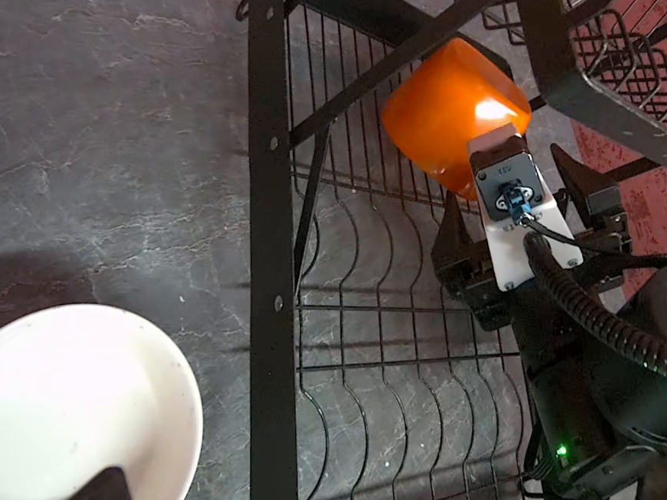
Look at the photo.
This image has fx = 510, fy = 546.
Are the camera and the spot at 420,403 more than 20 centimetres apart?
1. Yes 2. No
1
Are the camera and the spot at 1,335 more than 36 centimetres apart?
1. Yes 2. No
2
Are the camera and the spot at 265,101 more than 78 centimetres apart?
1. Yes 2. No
2
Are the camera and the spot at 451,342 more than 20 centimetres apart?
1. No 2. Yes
2
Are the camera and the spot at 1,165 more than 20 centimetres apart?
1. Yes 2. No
1
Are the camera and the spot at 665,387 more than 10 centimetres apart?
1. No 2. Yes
2
